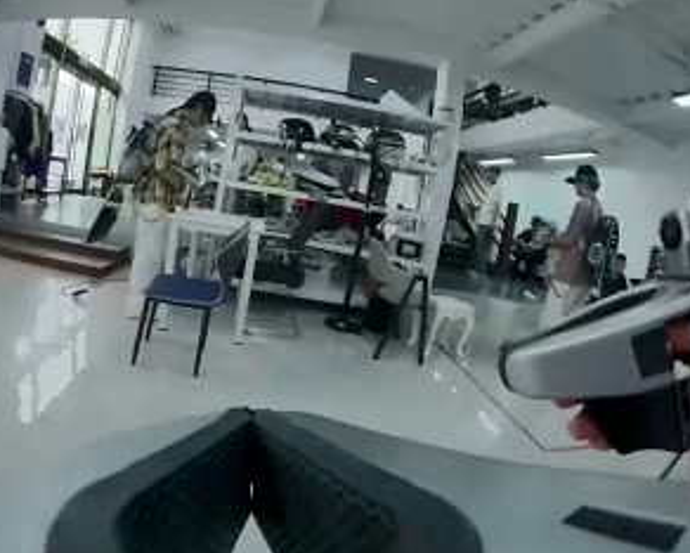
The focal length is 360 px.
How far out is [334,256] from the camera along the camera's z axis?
323.1cm

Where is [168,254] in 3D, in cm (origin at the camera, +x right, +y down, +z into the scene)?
(-104.9, -12.2, 196.2)

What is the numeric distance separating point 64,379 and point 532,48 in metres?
4.273

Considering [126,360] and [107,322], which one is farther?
[107,322]

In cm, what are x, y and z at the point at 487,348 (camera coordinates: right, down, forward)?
(129.3, 65.2, 327.4)

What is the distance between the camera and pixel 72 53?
325.4cm

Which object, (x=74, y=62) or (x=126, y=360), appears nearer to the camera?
(x=126, y=360)

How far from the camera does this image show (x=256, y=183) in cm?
283.7

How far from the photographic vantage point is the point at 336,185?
302.7cm

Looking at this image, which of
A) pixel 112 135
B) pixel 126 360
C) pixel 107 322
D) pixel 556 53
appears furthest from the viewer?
pixel 112 135

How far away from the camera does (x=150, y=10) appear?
2614mm

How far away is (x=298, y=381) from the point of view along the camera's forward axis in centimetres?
196.1

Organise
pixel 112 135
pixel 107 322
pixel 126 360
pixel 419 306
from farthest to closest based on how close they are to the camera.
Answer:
pixel 112 135 → pixel 419 306 → pixel 107 322 → pixel 126 360

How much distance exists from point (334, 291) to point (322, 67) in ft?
10.102

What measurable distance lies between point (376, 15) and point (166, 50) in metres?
2.806

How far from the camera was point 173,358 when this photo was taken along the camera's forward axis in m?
1.801

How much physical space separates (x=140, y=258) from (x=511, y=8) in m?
3.585

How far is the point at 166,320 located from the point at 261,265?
758 mm

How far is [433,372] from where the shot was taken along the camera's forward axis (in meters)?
2.525

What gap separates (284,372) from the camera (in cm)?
203.4

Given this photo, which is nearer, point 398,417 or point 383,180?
point 398,417

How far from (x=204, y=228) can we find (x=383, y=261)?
1.197 metres

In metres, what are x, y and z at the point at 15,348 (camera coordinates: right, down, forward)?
(-1.617, 0.428, 1.308)
